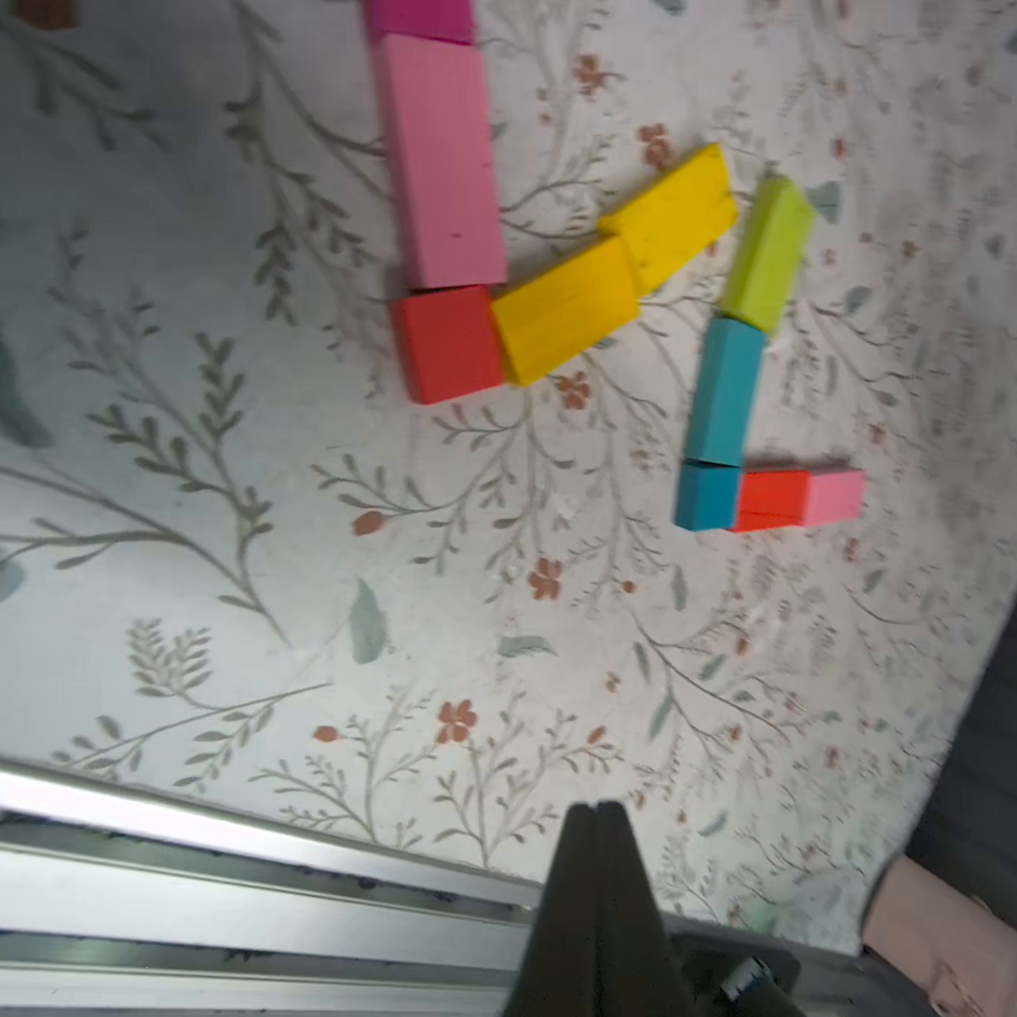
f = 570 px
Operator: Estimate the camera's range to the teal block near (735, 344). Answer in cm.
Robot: The teal block near (735, 344) sits about 25.6 cm away.
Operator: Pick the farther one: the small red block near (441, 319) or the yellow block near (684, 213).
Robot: The yellow block sits farther back.
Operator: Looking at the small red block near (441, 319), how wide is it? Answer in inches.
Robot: Around 1.2 in across.
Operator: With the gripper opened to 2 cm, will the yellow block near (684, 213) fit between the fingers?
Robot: No.
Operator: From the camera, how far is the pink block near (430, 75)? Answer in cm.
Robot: Around 15.9 cm.
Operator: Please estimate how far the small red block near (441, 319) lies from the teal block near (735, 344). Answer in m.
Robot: Close to 0.138 m.
